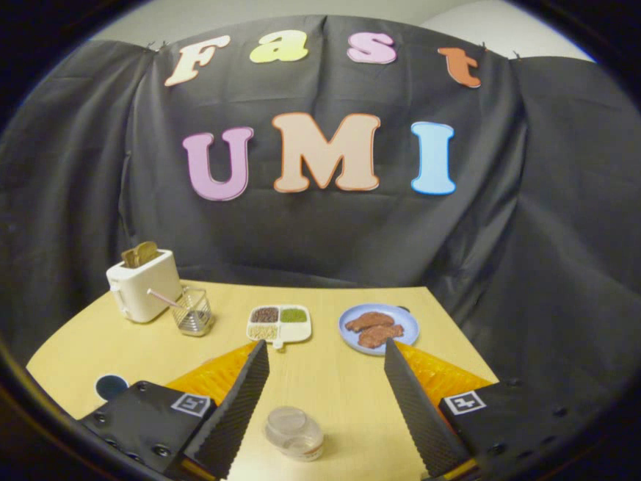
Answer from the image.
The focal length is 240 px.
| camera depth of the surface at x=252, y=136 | 0.743 metres |
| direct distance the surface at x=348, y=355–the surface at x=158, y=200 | 1.026 metres |
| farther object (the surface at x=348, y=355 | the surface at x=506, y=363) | The surface at x=506, y=363 |
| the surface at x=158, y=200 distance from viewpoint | 0.892 metres |
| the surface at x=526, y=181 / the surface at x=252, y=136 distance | 1.001 metres |
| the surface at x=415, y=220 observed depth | 0.762 metres |
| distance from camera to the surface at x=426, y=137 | 0.665 metres |
